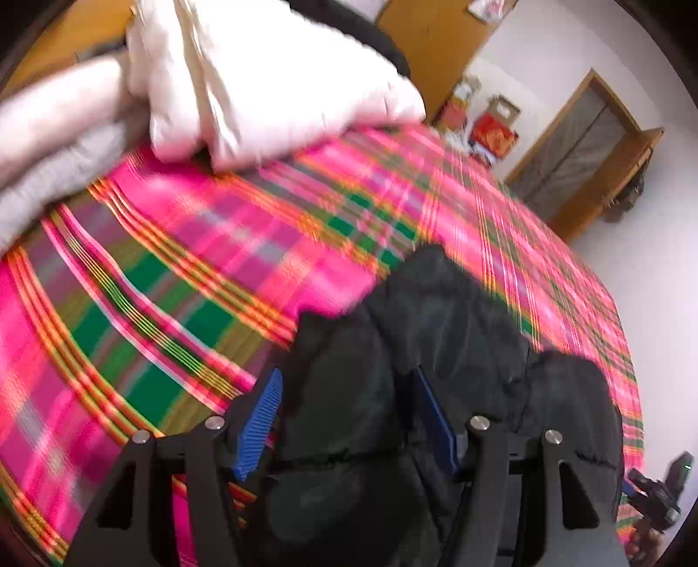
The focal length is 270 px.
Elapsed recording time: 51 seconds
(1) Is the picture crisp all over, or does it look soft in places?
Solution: It looks rather soft and slightly blurry, especially towards the edges.
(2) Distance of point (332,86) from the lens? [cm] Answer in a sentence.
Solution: The depth is 33.6 cm.
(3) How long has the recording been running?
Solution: 51 seconds
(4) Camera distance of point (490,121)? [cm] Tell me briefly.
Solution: Depth: 177.4 cm.
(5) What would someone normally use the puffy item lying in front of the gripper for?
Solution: It looks like a padded garment, which is normally worn to keep warm.
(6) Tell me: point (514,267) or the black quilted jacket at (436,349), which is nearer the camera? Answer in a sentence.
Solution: The black quilted jacket at (436,349) sits closer.
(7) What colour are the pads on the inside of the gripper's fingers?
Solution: The pads are blue.
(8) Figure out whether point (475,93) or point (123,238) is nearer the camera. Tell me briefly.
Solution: Point (123,238), it seems.
